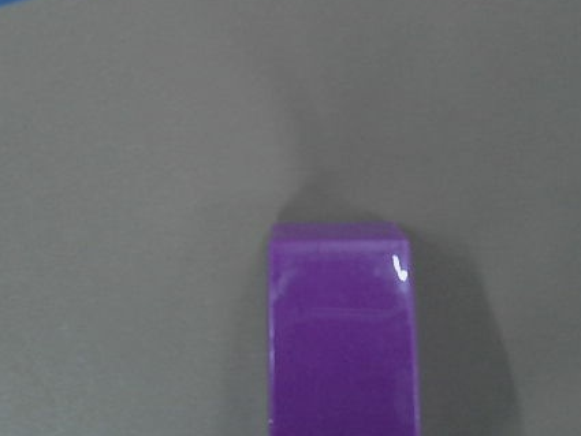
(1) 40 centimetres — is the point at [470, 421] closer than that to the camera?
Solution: yes
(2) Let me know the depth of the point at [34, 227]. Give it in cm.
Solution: roughly 16.0 centimetres
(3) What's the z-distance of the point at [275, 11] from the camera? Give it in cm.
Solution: roughly 14.9 centimetres
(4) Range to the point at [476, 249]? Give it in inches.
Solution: roughly 6.4 inches
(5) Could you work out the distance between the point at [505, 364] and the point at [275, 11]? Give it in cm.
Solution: roughly 10.7 centimetres
